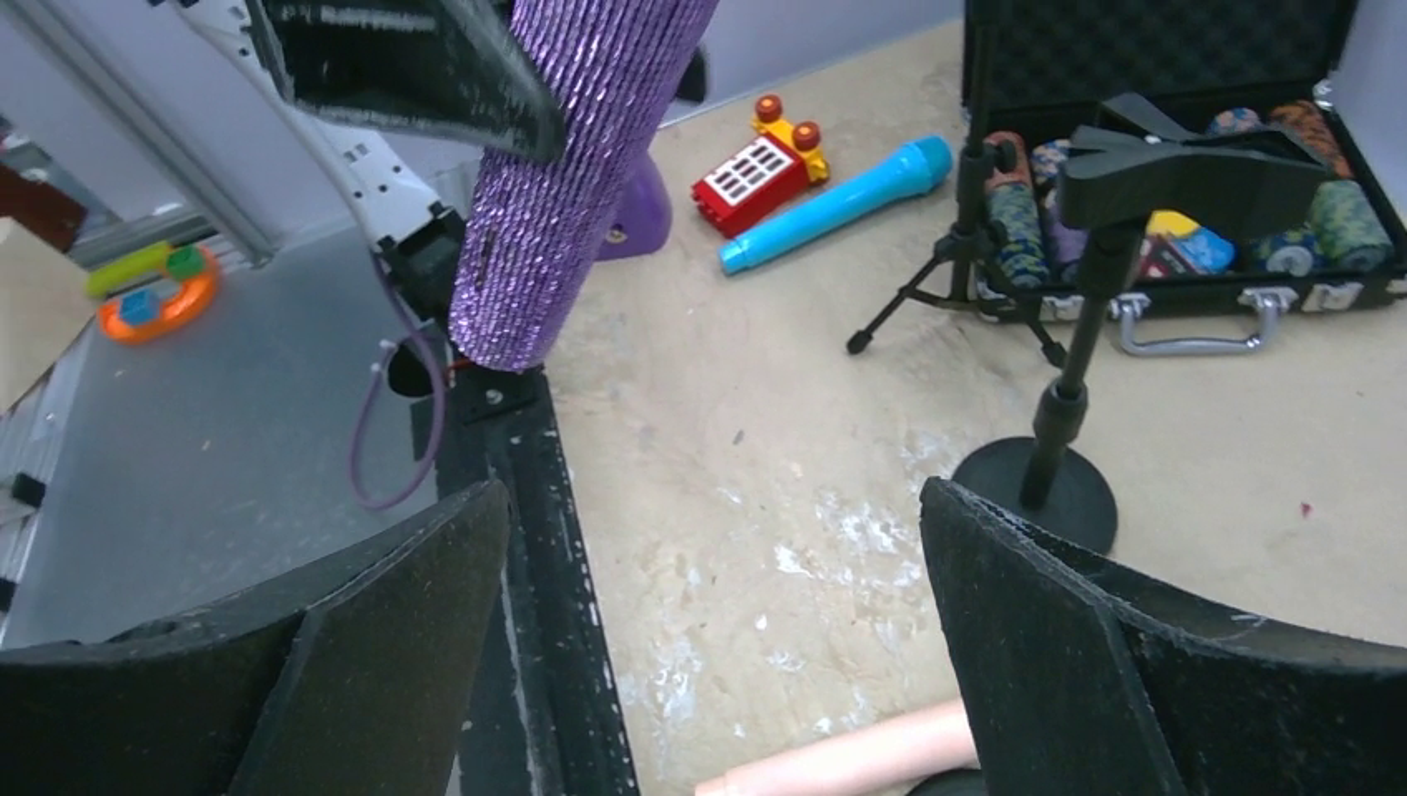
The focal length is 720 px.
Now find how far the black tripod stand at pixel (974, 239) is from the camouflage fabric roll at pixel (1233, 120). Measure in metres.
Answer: Looks like 0.287 metres.
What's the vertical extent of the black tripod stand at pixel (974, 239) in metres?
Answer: Its top is 0.164 metres up.
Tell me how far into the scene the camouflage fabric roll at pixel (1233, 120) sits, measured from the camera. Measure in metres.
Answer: Somewhere near 0.600 metres.
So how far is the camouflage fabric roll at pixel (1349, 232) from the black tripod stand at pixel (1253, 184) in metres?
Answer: Around 0.399 metres, point to point.
